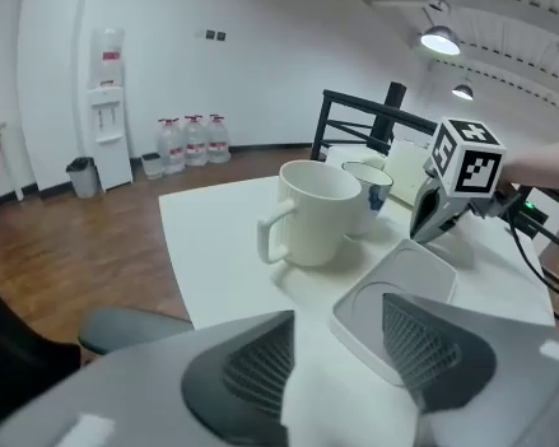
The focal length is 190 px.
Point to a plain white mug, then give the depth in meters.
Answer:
(313, 215), 0.165 meters

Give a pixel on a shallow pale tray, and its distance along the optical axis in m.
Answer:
(404, 268), 0.193 m

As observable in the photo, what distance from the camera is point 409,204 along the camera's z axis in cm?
35.3

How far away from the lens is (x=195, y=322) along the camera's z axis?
0.501 feet

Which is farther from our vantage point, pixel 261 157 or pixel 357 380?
pixel 261 157

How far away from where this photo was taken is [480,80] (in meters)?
1.656

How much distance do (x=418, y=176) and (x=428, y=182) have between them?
3.52 inches

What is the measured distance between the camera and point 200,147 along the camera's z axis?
5.588 ft

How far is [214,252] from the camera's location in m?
0.213

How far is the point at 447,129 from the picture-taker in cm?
13.8

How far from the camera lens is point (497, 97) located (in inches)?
60.22

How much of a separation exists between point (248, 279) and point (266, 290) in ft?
0.070

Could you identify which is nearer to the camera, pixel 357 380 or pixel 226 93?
pixel 357 380

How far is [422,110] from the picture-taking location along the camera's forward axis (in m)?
2.743

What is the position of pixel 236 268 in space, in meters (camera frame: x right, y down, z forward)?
(-0.045, 0.045, 0.201)

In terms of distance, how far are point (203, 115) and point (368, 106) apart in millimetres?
1549

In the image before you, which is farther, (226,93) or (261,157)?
(261,157)

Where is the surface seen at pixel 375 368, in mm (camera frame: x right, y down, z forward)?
(68, 119, 122)

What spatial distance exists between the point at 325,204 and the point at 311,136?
2.552 m
